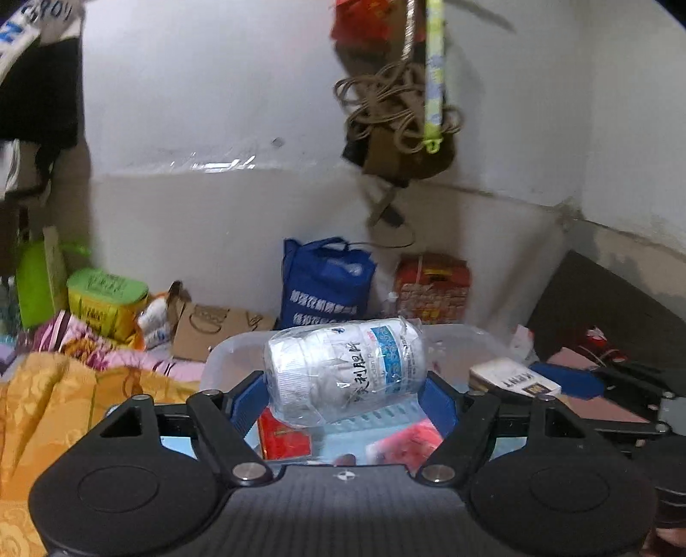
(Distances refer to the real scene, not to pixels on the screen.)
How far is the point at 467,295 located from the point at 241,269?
0.809m

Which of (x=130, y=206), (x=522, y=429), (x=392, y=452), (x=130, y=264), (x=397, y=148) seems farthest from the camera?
(x=130, y=264)

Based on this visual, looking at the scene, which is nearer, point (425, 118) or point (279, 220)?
point (425, 118)

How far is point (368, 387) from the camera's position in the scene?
129 mm

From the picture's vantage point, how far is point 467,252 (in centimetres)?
105.5

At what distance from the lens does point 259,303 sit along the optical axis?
3.328ft

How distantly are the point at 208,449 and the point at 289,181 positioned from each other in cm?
88.5

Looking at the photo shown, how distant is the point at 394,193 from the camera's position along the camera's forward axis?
0.898 metres

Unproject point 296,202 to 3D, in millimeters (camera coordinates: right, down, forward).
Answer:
(-133, -294, 888)

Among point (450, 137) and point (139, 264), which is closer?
point (450, 137)

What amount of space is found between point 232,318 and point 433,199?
74.9 cm

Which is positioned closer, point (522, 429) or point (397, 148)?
point (522, 429)

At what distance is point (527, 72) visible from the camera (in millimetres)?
767

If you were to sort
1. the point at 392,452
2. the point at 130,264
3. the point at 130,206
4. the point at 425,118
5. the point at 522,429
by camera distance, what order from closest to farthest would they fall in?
the point at 522,429 < the point at 392,452 < the point at 425,118 < the point at 130,206 < the point at 130,264

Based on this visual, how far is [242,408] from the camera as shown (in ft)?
0.354

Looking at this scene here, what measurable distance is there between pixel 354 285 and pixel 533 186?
786 mm

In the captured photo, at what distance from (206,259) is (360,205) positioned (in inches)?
19.67

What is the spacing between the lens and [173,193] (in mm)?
806

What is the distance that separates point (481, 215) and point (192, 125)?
966 mm

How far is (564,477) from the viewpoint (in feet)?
0.157

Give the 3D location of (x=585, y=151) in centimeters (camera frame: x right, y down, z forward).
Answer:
(101.0, -63.1, 92.3)

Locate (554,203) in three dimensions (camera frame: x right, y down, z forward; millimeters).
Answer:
(841, -396, 1016)

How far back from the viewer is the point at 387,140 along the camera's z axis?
631 mm
